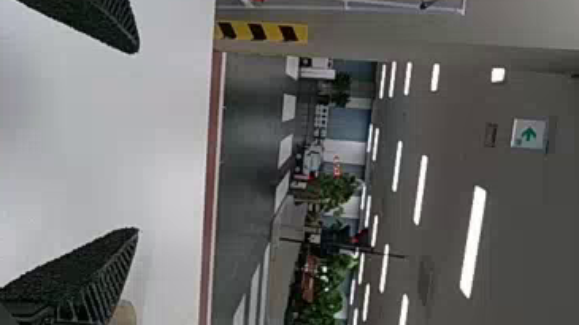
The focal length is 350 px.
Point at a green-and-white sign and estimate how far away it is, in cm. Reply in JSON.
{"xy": [529, 135], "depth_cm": 266.7}
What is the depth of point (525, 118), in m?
3.057
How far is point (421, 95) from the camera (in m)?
6.959
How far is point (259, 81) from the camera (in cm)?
461.5
